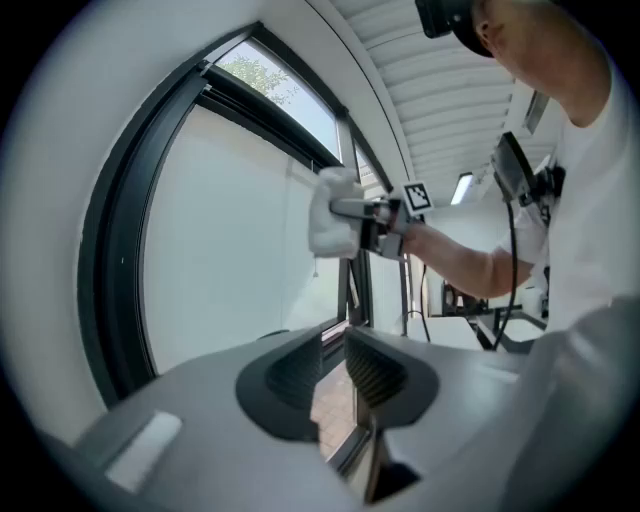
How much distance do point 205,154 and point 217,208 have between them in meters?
0.153

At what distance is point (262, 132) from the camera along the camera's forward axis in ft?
1.377

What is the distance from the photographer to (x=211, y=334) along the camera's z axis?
28.4 centimetres

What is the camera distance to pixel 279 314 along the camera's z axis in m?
0.439

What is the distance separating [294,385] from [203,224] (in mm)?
377

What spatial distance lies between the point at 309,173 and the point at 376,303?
2.912 feet

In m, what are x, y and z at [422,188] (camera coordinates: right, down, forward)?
(0.193, -0.127, 0.254)

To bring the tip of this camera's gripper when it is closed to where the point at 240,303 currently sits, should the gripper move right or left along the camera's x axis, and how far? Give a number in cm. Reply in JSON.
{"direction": "left", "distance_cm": 22.7}

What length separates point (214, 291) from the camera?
1.004 ft

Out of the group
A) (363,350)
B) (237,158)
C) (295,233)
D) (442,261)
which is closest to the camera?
(363,350)

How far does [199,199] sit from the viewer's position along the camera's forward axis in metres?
0.284

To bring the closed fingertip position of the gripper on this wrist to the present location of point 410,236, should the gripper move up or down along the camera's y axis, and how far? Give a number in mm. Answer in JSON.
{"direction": "up", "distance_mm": 85}

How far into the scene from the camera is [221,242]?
32.7 cm

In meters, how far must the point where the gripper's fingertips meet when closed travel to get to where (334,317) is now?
0.598

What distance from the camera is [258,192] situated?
41.7 centimetres

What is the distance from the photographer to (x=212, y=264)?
308mm

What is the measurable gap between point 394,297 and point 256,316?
132.7 centimetres

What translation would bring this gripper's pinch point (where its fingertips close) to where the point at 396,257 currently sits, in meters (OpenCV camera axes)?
(0.127, -0.045, 0.156)

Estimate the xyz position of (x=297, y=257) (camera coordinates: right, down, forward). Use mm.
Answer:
(-94, 16, 522)

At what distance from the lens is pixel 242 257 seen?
36.9 cm

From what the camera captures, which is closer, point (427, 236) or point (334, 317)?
point (427, 236)

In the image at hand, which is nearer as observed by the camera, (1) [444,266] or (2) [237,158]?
(1) [444,266]

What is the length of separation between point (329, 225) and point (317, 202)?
0.048 meters

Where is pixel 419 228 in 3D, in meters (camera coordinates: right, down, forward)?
(0.187, -0.048, 0.266)

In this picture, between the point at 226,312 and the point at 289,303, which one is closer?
the point at 226,312

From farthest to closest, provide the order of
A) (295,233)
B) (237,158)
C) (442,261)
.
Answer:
(295,233), (237,158), (442,261)

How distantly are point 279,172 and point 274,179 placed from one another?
0.042 metres
